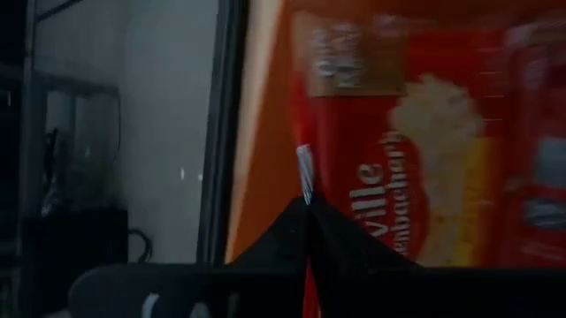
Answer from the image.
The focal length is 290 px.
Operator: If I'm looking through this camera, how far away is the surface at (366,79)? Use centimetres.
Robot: 13.1 cm from the camera.
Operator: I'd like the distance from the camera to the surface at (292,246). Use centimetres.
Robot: About 6.7 cm.
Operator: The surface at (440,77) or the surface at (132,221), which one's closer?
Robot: The surface at (440,77), I think.
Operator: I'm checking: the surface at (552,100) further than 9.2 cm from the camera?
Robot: Yes
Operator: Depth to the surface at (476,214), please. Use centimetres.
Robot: 14.4 cm.
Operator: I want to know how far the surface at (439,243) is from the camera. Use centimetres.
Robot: Maybe 13.5 cm.
